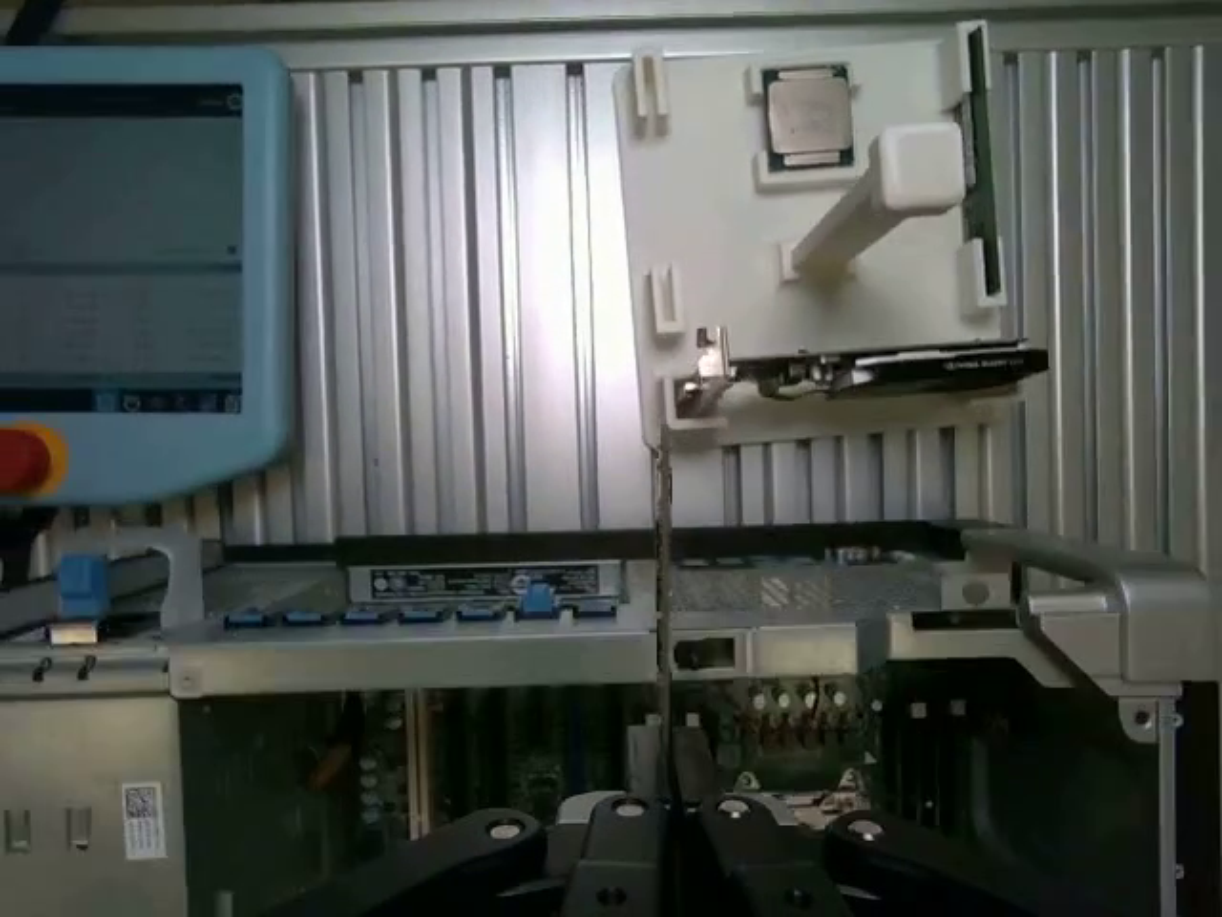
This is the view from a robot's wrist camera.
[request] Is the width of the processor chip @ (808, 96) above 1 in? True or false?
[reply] True
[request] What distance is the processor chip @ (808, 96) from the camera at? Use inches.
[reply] 15.3 in
